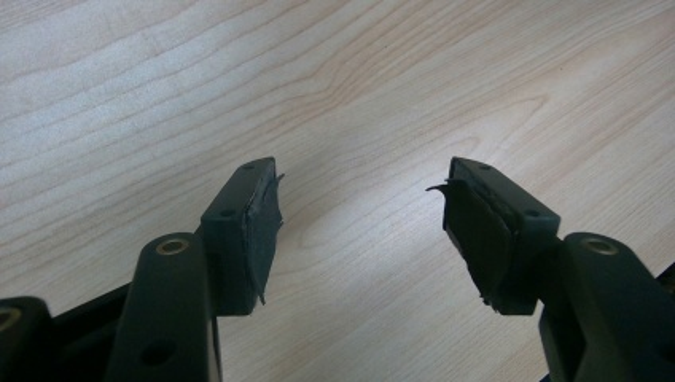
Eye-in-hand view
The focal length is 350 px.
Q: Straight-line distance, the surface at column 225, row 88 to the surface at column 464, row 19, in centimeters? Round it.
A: 12 centimetres
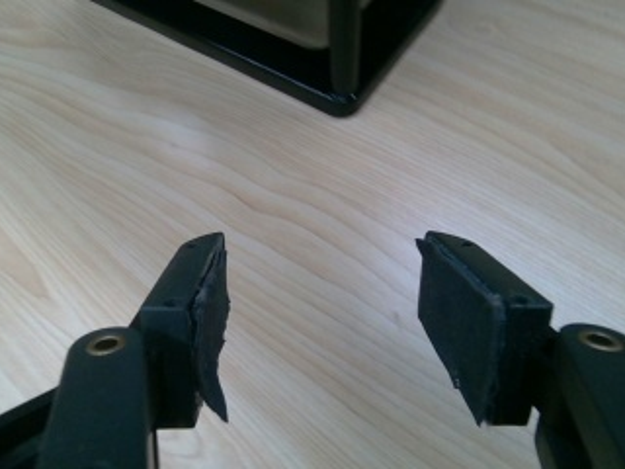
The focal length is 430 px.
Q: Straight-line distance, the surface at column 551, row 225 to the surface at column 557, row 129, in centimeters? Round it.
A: 6 centimetres
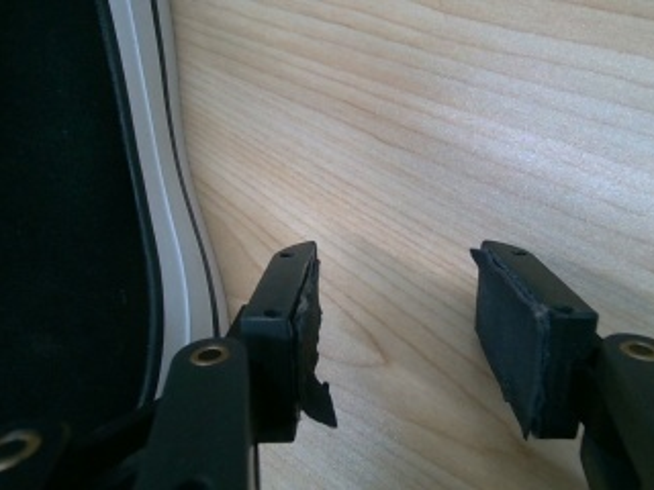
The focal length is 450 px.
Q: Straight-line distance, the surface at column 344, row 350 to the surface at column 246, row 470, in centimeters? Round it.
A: 7 centimetres
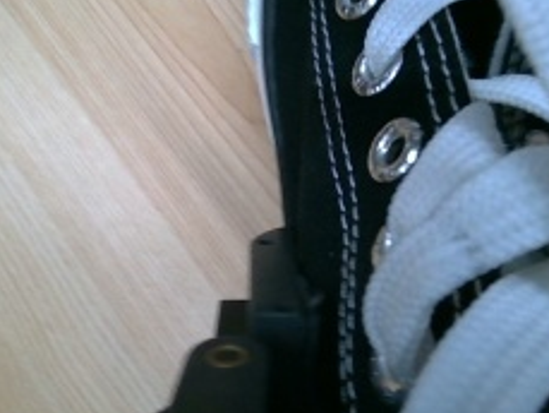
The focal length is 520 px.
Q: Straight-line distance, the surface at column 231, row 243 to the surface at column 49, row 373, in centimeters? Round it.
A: 7 centimetres
